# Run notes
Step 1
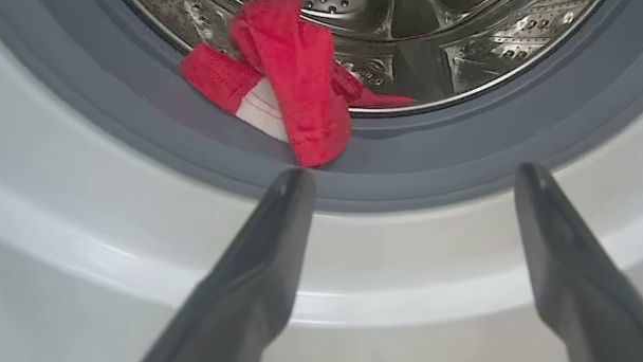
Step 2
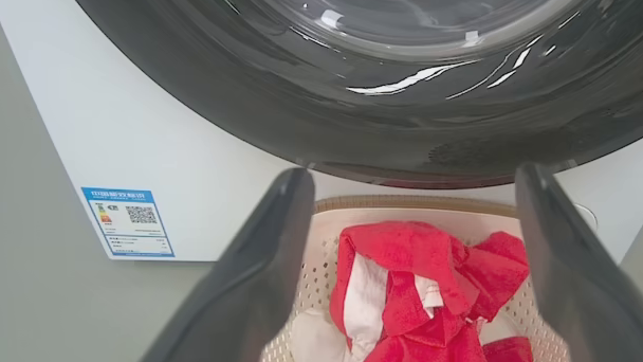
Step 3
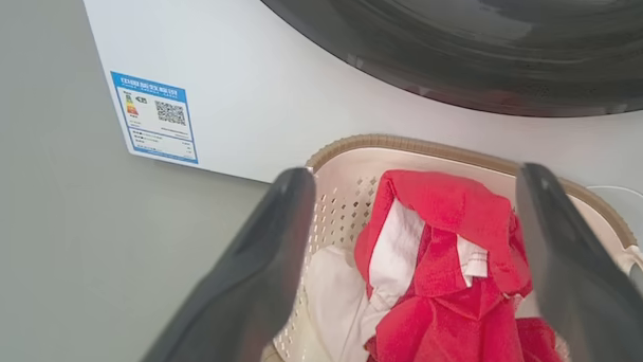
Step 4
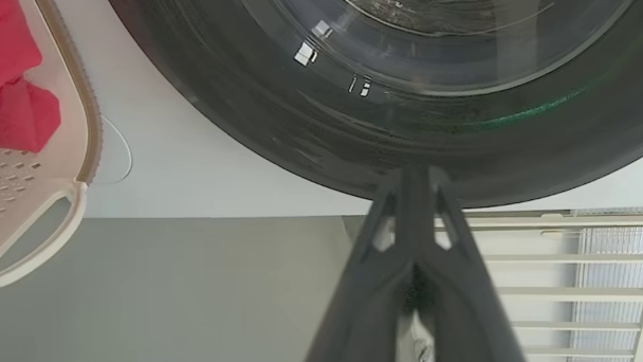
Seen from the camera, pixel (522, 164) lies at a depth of 40.6 centimetres.
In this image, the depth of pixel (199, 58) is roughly 41.0 centimetres.
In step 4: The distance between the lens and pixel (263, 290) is 119.5 centimetres.
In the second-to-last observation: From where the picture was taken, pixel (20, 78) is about 59.3 centimetres away.
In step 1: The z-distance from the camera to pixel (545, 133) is 24.9 centimetres.
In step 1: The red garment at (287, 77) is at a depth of 26.6 centimetres.
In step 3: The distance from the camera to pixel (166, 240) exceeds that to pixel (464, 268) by 12.5 centimetres.
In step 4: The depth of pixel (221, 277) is 100.9 centimetres.
